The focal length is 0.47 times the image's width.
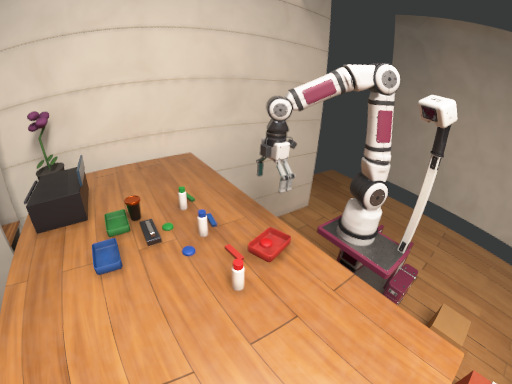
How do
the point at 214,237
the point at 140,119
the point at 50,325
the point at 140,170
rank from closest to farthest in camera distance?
the point at 50,325 < the point at 214,237 < the point at 140,170 < the point at 140,119

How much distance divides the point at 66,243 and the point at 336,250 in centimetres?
204.9

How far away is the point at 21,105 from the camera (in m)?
0.849

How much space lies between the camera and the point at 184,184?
1148 millimetres

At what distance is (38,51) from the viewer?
0.787 meters

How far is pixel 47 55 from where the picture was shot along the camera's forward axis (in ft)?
2.742

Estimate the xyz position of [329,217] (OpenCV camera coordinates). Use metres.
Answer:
(0.825, 0.286, 2.596)

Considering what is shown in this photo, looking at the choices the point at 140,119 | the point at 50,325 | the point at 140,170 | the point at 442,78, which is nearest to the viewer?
the point at 50,325

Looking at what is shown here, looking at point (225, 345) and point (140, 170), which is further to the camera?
point (140, 170)

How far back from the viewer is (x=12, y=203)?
3.181ft

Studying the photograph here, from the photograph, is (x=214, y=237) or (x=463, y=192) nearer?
(x=214, y=237)

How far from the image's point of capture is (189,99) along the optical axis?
151.0 centimetres

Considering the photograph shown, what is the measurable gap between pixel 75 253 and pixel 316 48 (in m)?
2.339

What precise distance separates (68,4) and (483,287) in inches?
156.11

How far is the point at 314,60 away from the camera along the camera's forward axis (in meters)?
1.977

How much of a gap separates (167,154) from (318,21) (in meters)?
1.815

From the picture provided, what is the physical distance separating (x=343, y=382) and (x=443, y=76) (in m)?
3.855

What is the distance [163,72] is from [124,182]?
74.7 cm

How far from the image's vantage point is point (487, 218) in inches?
90.34

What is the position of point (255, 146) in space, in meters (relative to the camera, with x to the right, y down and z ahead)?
(-0.004, -0.386, 2.008)

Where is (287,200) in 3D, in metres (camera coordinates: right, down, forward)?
(0.337, 0.091, 2.549)

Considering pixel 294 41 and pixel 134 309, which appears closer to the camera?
pixel 134 309

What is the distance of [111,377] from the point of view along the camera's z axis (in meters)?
0.327
